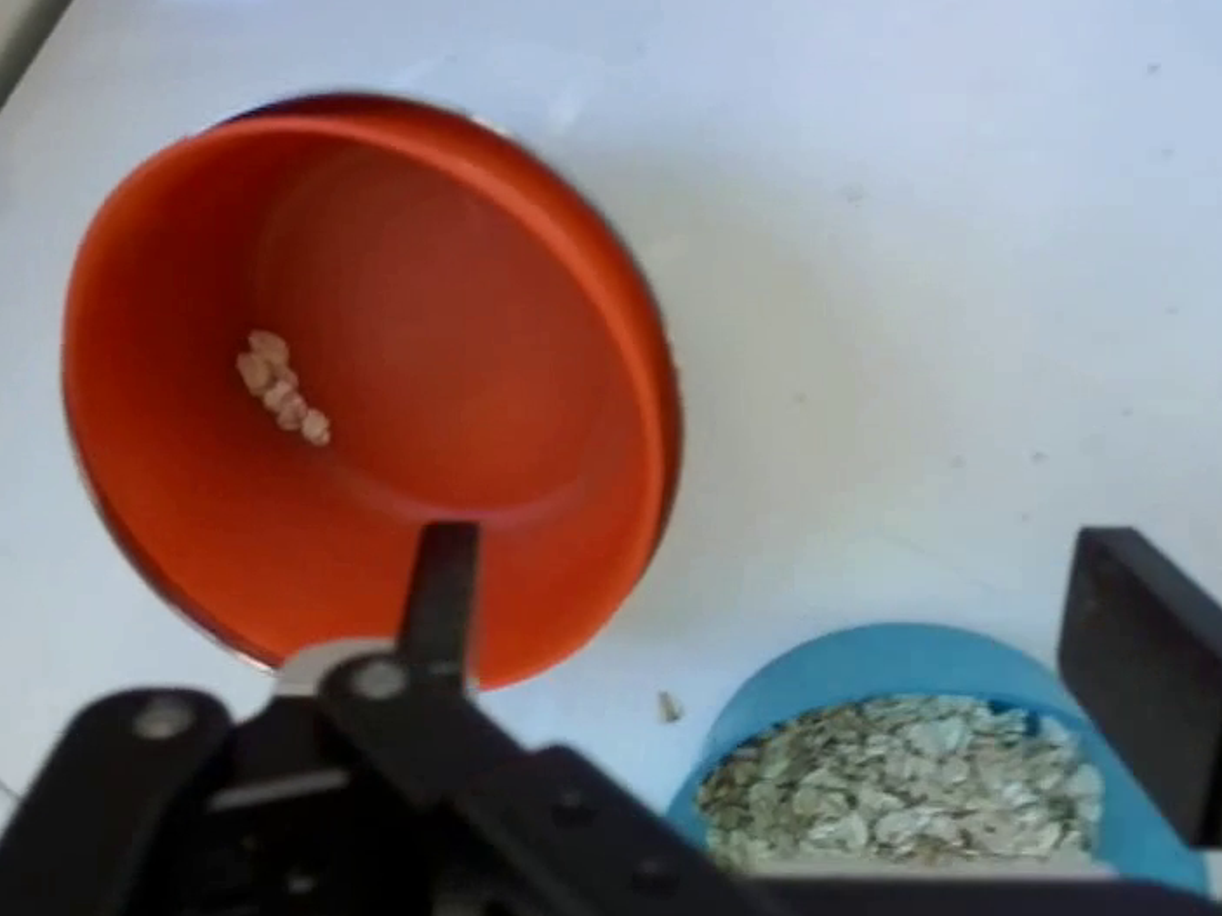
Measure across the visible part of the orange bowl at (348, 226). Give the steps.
Actual size ≈ 12.4 cm
Opposite edges: (63, 355), (679, 415)
Size in the image = √((679 − 63)² + (415 − 355)²) = 619 px
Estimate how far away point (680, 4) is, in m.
0.26
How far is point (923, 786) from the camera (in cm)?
30.9
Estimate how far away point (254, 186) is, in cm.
27.0
